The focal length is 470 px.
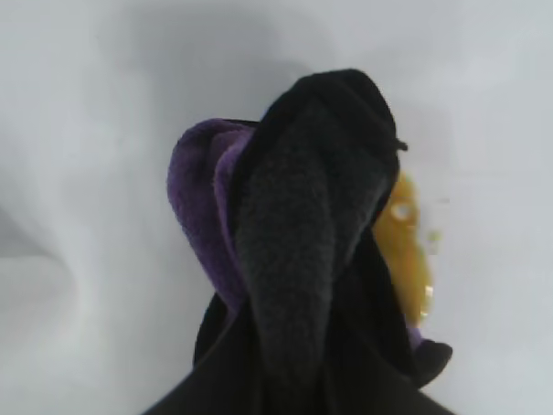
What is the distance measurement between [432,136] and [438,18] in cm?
5.2

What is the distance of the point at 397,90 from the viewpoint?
21.2cm

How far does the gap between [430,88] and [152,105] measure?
142 mm

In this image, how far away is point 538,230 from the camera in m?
0.193

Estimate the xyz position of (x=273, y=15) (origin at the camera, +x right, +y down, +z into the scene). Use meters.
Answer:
(-0.001, -0.094, 0.230)

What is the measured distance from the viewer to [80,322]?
0.868 ft

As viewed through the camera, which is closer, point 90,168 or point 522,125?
point 522,125

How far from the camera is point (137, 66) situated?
0.255 meters

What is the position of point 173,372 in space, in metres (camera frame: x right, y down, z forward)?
(-0.054, 0.086, 0.247)

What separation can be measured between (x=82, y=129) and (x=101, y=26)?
0.058 meters

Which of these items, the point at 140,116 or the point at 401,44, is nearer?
the point at 401,44

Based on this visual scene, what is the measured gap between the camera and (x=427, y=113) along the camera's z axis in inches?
8.17

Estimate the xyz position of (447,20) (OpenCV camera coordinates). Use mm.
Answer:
(75, -82, 205)

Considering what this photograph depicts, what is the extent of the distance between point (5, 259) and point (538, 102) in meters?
0.291

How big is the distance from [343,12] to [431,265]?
123 mm

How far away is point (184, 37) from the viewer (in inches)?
9.70

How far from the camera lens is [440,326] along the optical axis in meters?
0.205

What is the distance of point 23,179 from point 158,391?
0.477 feet

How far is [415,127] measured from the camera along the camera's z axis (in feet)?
0.686

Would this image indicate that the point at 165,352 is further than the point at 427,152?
Yes

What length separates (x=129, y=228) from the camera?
0.256 meters
